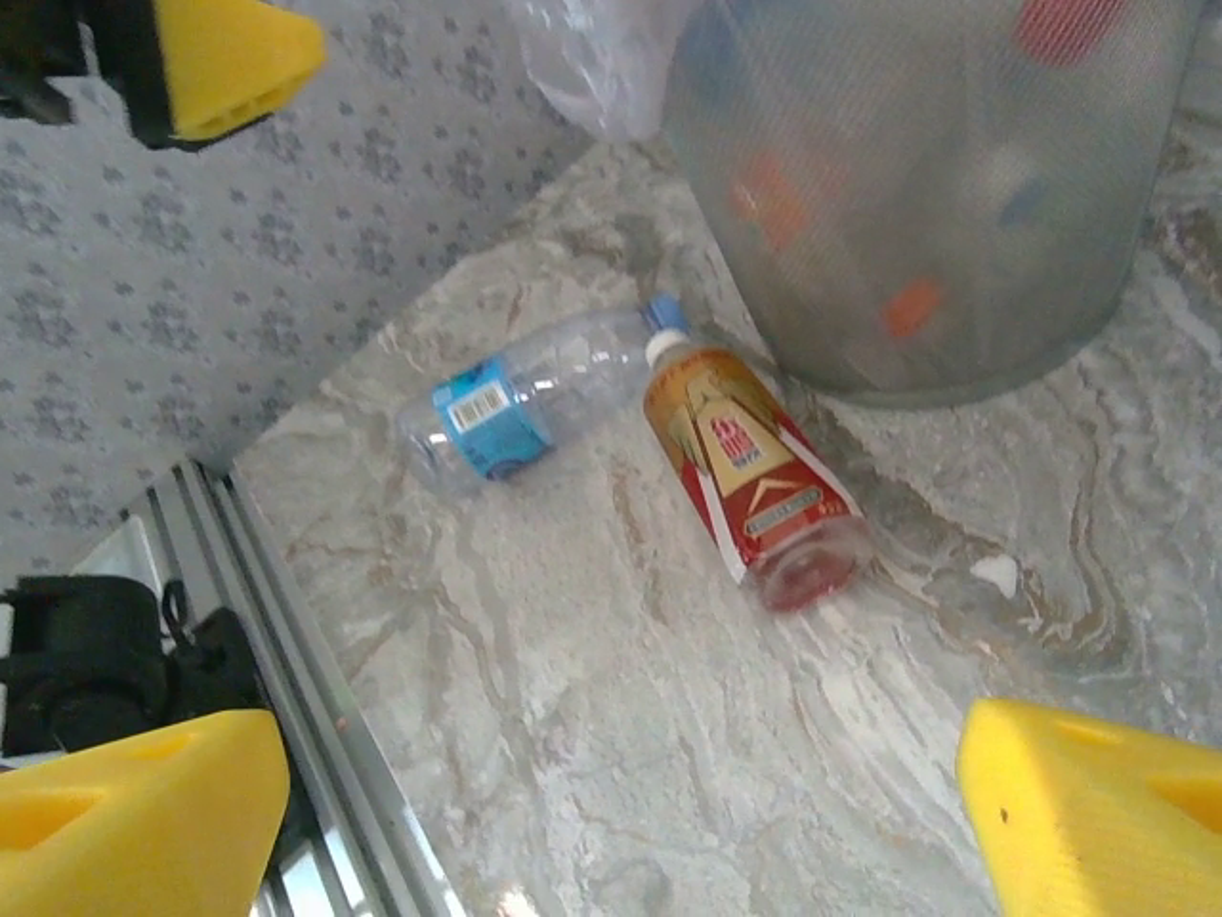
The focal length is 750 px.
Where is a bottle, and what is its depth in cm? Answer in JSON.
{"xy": [787, 526], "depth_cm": 32.5}
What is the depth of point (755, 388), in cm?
38.9
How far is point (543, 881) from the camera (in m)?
0.347
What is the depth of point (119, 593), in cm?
39.6
